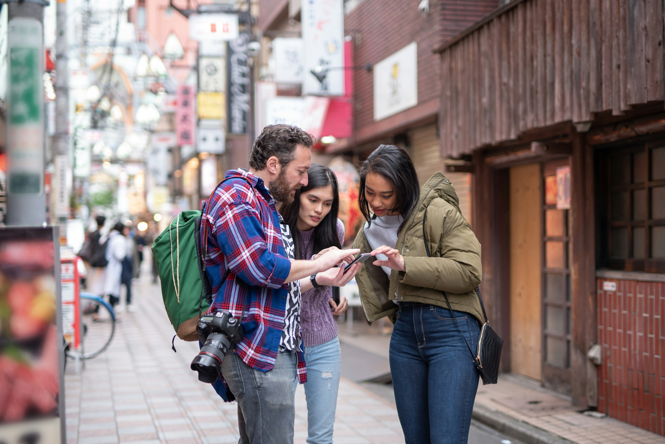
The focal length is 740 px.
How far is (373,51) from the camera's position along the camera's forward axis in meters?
13.9

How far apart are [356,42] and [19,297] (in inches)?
500

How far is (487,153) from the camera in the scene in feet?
29.5

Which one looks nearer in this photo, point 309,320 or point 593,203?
point 309,320

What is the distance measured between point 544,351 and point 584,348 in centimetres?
141

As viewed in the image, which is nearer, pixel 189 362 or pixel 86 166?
pixel 189 362

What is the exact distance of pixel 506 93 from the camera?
756 cm

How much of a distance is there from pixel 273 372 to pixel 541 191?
19.9 ft

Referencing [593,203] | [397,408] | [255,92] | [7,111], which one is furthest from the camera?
[255,92]

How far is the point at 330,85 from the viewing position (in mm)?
13745

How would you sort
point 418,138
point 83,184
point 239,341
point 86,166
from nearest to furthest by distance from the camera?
point 239,341, point 418,138, point 86,166, point 83,184

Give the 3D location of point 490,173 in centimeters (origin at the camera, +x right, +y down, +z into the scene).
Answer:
(193, -60, 906)

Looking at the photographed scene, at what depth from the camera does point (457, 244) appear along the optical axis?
11.4 feet

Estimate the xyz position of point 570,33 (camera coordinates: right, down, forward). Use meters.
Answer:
(2.07, -1.64, 6.42)

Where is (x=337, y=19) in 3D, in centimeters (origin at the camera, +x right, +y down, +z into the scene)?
(10, -375, 1372)

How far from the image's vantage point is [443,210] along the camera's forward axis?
11.6 ft

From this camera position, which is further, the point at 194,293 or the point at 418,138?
the point at 418,138

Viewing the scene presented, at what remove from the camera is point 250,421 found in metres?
3.05

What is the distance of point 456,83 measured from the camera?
28.8ft

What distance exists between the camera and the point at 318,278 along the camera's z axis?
3.20 meters

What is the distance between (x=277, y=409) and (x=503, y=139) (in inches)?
207

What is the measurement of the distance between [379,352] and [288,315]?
25.5ft

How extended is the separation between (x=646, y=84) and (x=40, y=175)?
4582mm
